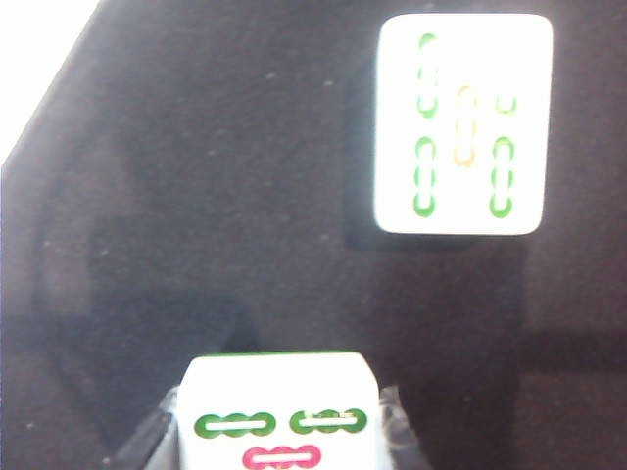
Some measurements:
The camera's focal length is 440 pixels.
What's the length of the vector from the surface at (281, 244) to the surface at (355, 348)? 3.5 cm
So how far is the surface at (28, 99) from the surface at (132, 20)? 3.6 cm
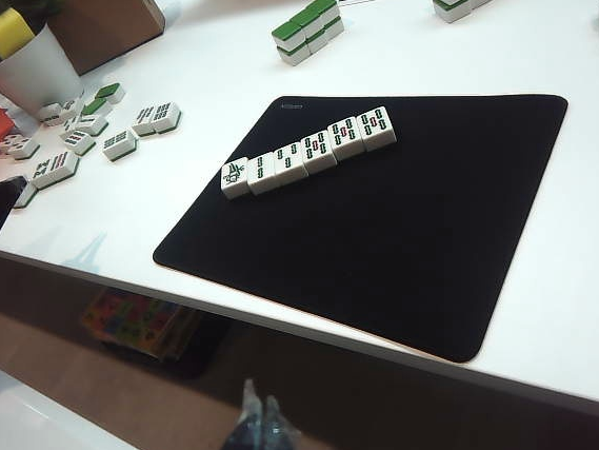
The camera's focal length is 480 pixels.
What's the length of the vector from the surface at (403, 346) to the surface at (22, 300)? 200.5 cm
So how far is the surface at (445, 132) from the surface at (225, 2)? 71.4 cm
